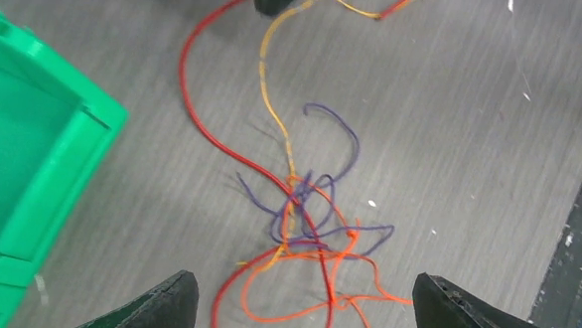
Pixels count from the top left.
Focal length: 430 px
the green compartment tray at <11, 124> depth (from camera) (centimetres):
26.8
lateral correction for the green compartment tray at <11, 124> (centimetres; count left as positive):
19.1
